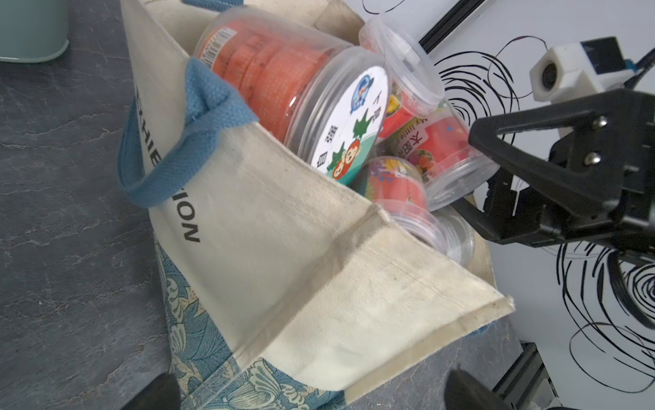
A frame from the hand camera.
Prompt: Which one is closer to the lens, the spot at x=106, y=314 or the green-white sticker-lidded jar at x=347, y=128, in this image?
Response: the green-white sticker-lidded jar at x=347, y=128

